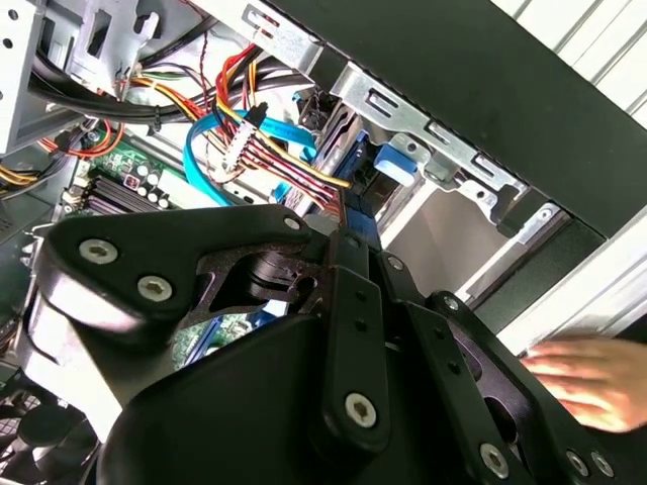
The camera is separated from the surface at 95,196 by 12.6 in.
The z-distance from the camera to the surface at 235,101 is 9.6 in.
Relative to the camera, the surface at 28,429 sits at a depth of 12.6 in.
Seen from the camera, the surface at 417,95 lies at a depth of 5.2 in.
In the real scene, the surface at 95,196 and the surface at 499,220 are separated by 11.9 in, point to point.
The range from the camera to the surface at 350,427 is 2.4 in.
